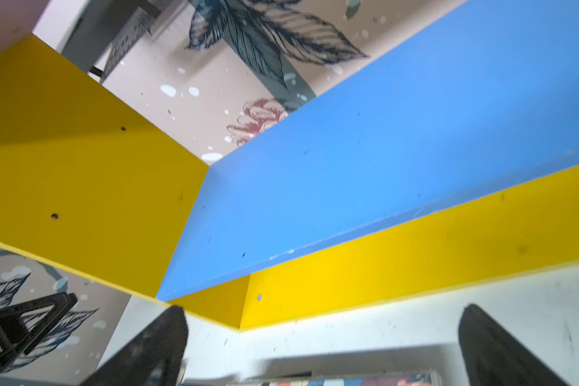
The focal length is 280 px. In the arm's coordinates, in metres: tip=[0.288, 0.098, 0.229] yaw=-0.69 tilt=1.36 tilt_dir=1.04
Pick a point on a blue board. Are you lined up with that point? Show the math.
Blue board: pixel (567, 67)
Going straight down, the gripper lands at: (412, 369)
Error right in the image ≈ 0.141 m
Error up in the image ≈ 0.128 m
Image right, in the arm's axes = (cos(yaw), sin(yaw)) = (cos(-0.69), sin(-0.69)) = (0.771, -0.637)
Image up, in the arm's axes = (-sin(yaw), cos(yaw)) = (0.637, 0.771)
Move = error right * image right + error up * image up = 0.141 * (0.771, -0.637) + 0.128 * (0.637, 0.771) = (0.190, 0.009) m
Target = tip + move = (0.288, 0.098) + (0.190, 0.009) = (0.478, 0.107) m
Distance to move = sqrt(0.190^2 + 0.009^2) = 0.190 m
Lined up (within 0.02 m)? 0.190 >= 0.02, so no
